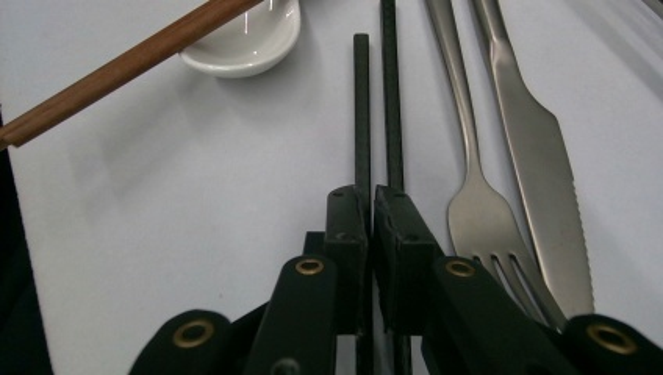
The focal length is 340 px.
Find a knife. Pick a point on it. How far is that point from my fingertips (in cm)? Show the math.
Where the fingertips would meet: at (358, 207), depth ≈ 11.2 cm
Knife: at (541, 166), depth ≈ 11.6 cm
Forward = object depth − fingertip depth = 11.6 − 11.2 = 0.4 cm
Right of the fingertips ≈ 6.3 cm
Down from the fingertips ≈ -1.4 cm
Distance = √(forward² + right² + down²) = √(0.4² + 6.3² + (-1.4)²) = 6.5 cm
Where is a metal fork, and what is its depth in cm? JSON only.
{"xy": [487, 238], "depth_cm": 10.9}
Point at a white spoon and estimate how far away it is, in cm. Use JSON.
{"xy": [252, 42], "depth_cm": 12.6}
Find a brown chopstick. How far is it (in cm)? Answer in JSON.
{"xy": [130, 58], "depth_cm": 10.7}
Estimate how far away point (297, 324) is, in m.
0.052
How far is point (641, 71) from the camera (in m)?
0.134
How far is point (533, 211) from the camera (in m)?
0.111
